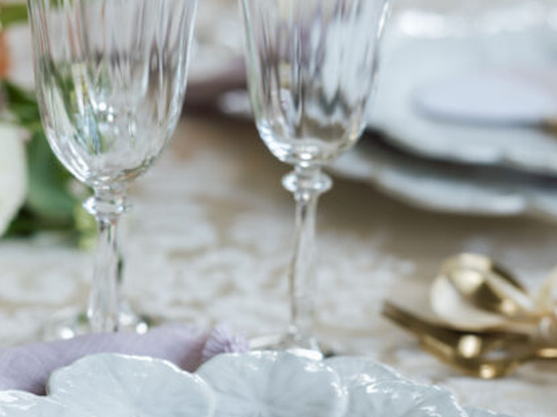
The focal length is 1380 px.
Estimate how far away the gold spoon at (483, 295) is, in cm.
97.2
